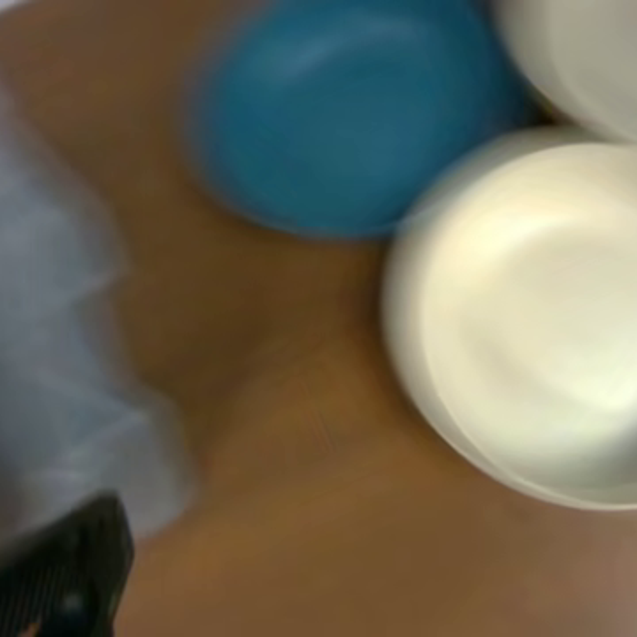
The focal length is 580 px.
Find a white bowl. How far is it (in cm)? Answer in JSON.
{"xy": [600, 321], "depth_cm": 34.8}
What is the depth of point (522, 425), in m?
0.336
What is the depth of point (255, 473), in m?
0.348
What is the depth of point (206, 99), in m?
0.383
